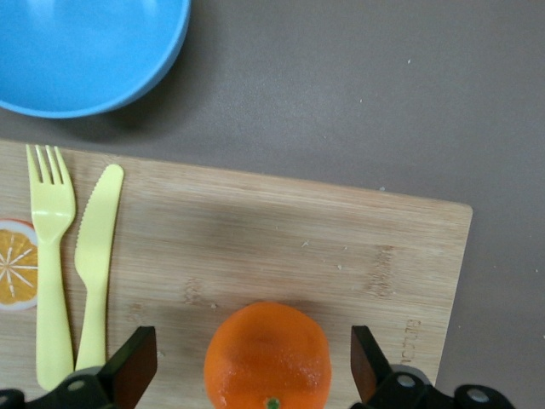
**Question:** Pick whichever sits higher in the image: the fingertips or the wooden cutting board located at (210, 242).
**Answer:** The wooden cutting board located at (210, 242) is higher in the image.

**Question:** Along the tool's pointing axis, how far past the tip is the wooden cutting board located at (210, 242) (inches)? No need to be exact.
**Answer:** 2 inches in the pointing direction.

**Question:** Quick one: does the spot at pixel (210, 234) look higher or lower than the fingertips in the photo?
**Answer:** In the photo, the spot at pixel (210, 234) appears higher than the fingertips.

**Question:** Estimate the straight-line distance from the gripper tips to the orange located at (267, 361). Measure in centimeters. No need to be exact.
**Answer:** 2 centimeters away.

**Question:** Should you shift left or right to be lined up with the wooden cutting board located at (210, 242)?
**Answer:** My answer: left.

